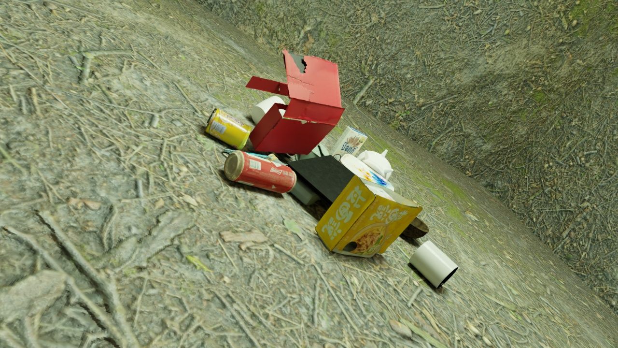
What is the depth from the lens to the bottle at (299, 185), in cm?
111.1
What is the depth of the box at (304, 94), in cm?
115.1
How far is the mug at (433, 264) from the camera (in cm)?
116.3
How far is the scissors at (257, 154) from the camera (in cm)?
105.4
